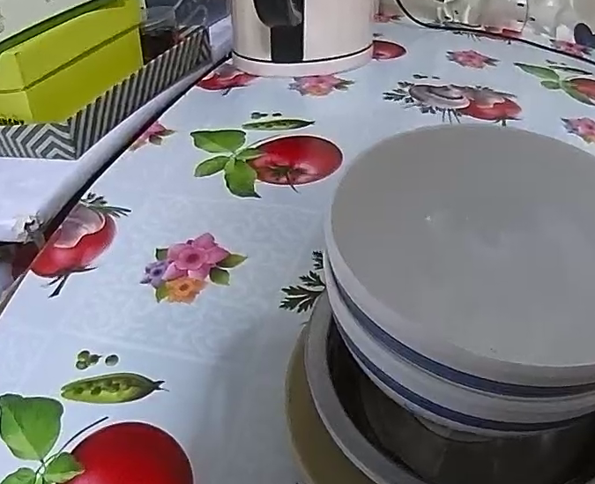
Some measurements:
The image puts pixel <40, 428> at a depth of 23.6 cm.
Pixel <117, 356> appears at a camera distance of 26.4 cm.
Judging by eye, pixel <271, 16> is 42.6 cm from the camera.
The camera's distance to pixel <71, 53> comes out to 43.3 cm.
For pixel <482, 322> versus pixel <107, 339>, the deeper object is pixel <107, 339>.
